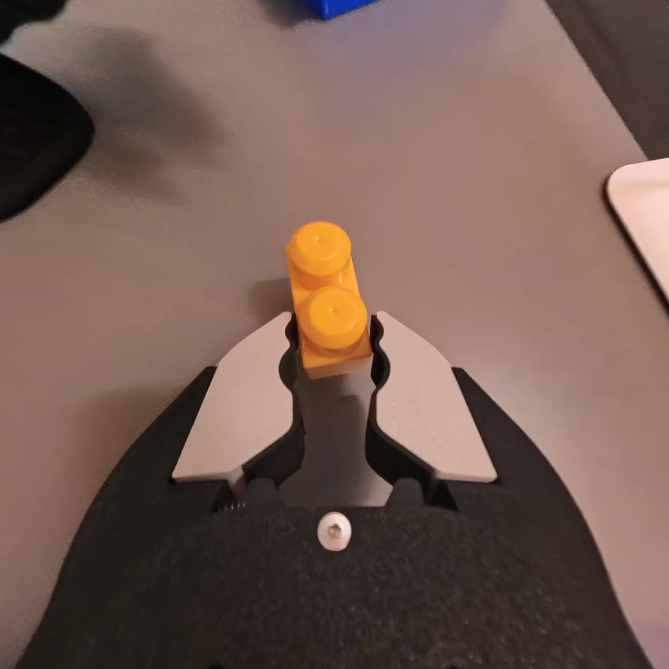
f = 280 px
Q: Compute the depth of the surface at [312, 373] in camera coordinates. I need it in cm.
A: Somewhere near 13.3 cm.
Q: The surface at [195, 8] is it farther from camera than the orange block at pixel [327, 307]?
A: Yes.
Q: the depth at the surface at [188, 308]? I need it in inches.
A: 7.0 in, roughly.
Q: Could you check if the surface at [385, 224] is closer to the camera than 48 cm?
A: Yes.
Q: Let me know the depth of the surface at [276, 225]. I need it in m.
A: 0.197 m from the camera.
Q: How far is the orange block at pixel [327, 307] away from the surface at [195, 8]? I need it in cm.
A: Roughly 34.5 cm.
